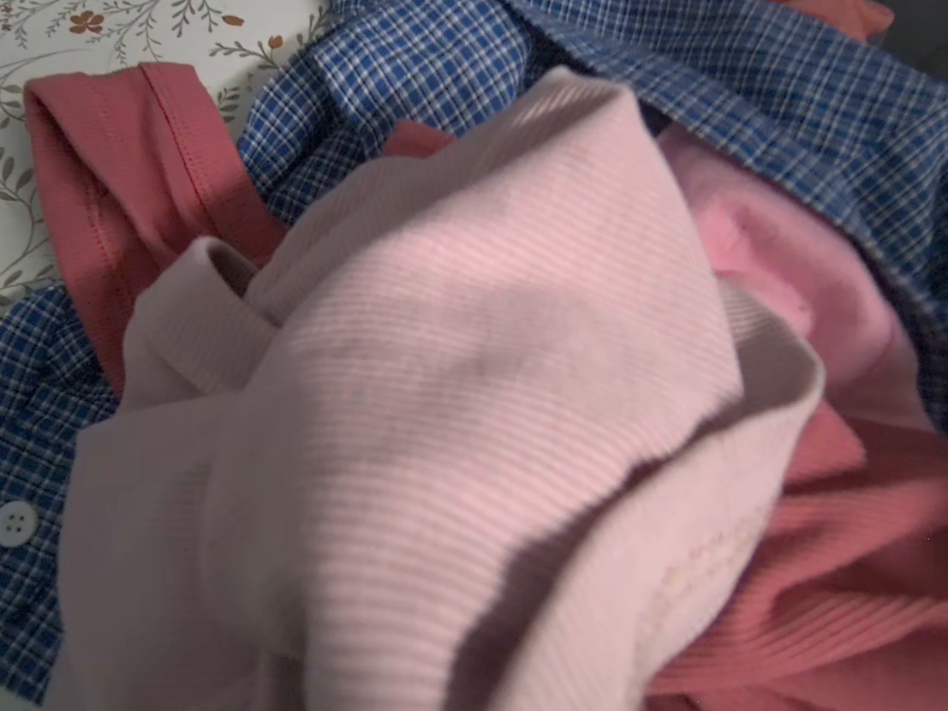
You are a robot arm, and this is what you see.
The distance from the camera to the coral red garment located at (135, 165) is 7.7 inches.
